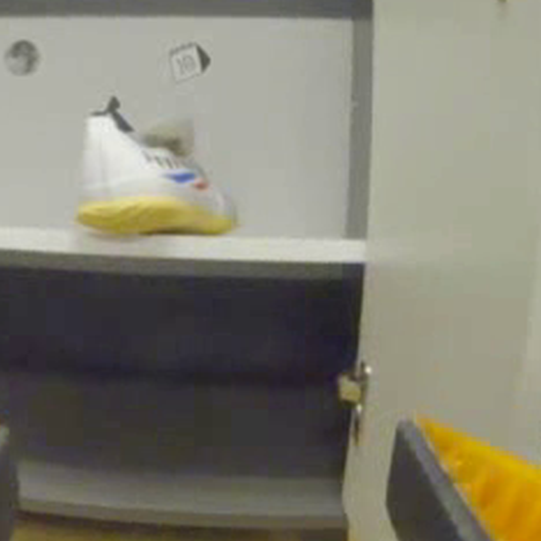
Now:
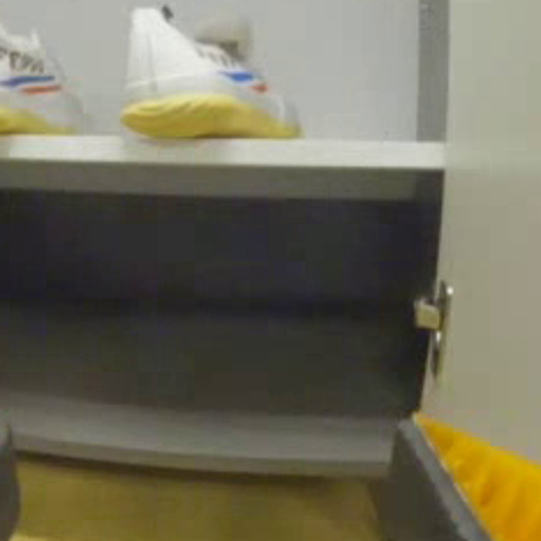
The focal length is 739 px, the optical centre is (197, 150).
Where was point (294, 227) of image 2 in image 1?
[230, 303]
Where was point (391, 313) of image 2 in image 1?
[319, 387]
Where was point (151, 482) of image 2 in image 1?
[99, 537]
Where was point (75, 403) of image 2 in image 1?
[30, 465]
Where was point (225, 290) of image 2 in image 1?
[166, 360]
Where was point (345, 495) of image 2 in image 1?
out of view
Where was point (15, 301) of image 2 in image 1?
out of view
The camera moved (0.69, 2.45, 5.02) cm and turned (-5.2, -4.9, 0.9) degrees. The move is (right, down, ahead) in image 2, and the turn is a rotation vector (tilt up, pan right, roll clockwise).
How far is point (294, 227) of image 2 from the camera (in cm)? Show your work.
Match in image 1: (230, 303)
Lens distortion: too large to triangulate
Depth ≈ 65.7 cm
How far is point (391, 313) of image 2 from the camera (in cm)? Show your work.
Match in image 1: (319, 387)
Lens distortion: too large to triangulate
Depth ≈ 62.1 cm
